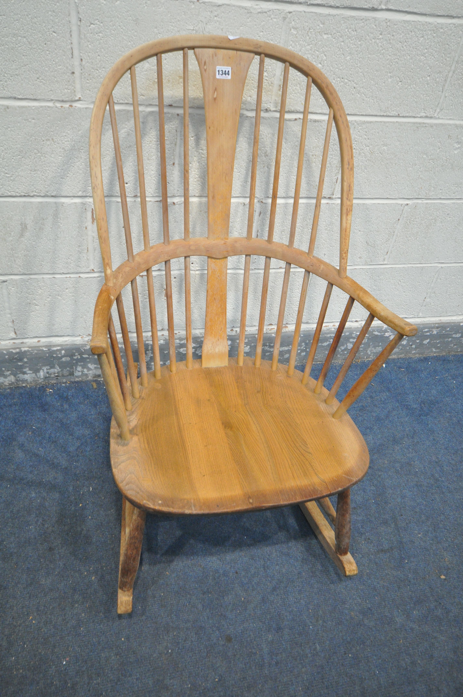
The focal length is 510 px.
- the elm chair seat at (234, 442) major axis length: 18.6 in
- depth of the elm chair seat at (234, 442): 37.7 in
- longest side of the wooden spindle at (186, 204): 25.0 in
